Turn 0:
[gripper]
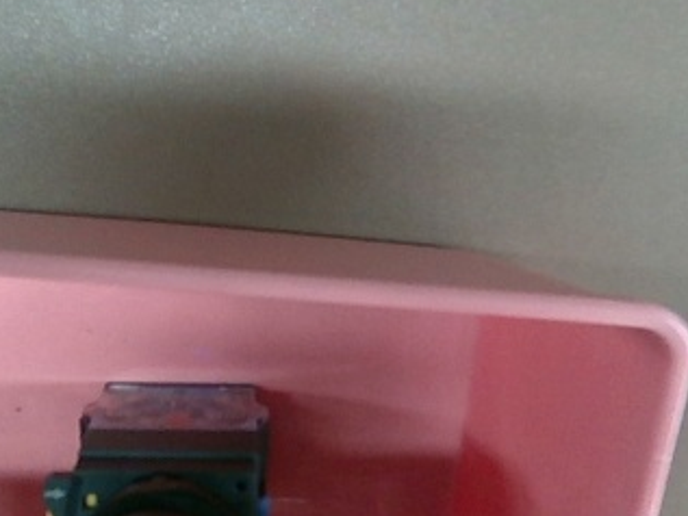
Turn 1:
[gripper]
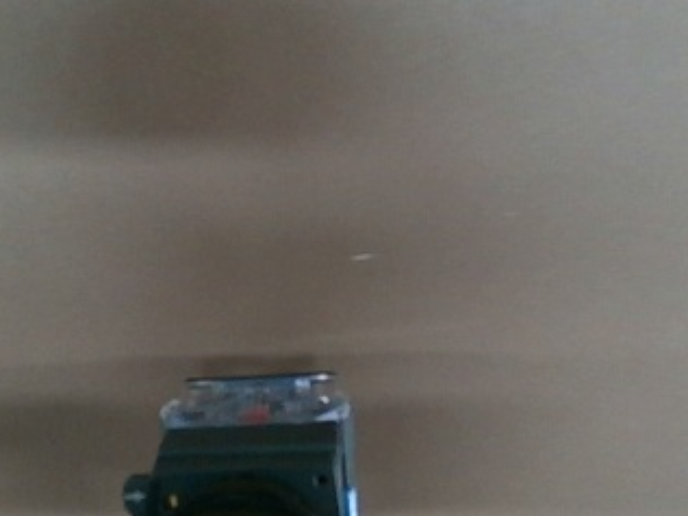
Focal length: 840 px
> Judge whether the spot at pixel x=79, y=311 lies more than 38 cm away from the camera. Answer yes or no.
no
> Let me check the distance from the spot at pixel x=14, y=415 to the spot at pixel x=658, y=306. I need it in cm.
About 14.9 cm.
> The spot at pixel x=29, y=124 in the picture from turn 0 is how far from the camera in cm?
The spot at pixel x=29, y=124 in the picture from turn 0 sits about 16.7 cm away.
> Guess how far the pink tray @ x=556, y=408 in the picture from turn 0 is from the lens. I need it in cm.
The camera is 15.5 cm from the pink tray @ x=556, y=408 in the picture from turn 0.
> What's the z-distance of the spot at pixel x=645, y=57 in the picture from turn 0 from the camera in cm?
18.3 cm.
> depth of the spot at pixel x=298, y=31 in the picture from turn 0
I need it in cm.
It's 17.1 cm away.
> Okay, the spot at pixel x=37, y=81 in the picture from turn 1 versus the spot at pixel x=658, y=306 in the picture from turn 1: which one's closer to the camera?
The spot at pixel x=37, y=81 in the picture from turn 1.
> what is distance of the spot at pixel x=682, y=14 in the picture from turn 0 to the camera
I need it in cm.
It's roughly 18.2 cm from the lens.
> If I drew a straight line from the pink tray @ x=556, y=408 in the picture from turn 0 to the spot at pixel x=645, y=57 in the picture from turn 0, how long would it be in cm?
Approximately 8.0 cm.
